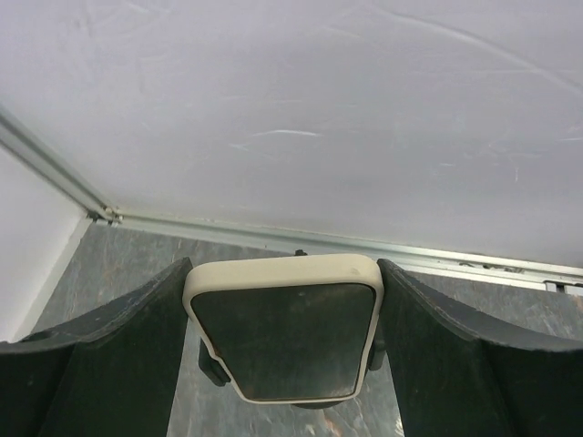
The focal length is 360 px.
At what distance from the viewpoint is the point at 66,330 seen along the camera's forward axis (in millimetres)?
80

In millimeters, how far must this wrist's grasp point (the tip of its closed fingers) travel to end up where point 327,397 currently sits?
90

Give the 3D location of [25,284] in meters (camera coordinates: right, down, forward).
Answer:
(-0.363, 0.090, 0.485)

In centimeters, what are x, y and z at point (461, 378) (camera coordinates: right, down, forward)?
(3.6, 3.4, 7.5)

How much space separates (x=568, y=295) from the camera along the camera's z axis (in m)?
0.372

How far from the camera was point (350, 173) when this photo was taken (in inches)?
14.41

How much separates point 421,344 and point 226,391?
1.120 feet

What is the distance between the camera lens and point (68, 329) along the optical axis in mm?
81

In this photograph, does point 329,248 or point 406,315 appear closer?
point 406,315

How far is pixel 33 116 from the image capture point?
408 millimetres

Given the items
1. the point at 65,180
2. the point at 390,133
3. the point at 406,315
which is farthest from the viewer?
the point at 65,180

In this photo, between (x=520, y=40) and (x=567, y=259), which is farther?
(x=567, y=259)

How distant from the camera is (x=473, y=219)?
388 millimetres

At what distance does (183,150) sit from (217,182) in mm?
61

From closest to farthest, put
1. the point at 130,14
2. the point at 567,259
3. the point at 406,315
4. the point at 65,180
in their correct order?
the point at 406,315 → the point at 130,14 → the point at 567,259 → the point at 65,180

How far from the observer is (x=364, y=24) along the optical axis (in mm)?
226

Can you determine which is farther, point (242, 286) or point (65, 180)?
point (65, 180)

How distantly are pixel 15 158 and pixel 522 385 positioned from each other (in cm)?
57.0

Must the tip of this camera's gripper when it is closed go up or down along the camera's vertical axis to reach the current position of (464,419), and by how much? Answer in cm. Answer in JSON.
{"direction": "down", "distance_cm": 2.2}

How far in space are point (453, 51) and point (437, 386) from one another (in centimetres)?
21.7

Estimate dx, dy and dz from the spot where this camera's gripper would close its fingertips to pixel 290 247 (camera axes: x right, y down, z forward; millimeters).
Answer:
(2, 15, 312)

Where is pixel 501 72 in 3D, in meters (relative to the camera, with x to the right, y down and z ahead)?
(0.140, -0.097, 0.233)

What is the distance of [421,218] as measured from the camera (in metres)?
0.409

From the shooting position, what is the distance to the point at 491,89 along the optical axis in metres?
0.246

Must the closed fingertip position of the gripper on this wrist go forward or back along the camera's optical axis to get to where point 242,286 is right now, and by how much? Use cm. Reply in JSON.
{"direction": "back", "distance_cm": 2.6}

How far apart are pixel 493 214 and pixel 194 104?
1.054 feet

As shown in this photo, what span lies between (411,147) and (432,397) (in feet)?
0.845
